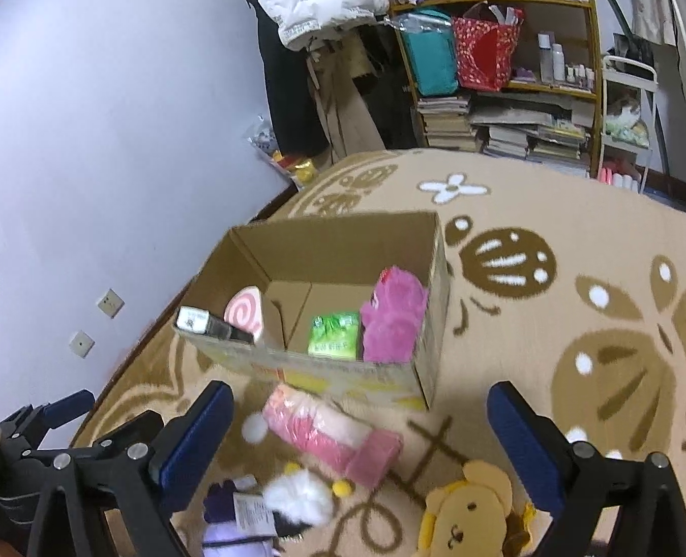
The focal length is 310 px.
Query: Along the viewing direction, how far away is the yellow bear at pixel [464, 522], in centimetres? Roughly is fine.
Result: 15 centimetres
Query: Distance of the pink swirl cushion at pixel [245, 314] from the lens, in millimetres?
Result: 330 millimetres
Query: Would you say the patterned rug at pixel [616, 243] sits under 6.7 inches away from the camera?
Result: no
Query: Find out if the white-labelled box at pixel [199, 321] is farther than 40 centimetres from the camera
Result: no
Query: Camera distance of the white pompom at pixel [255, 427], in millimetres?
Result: 298 millimetres
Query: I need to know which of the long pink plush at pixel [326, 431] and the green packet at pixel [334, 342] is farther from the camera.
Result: the green packet
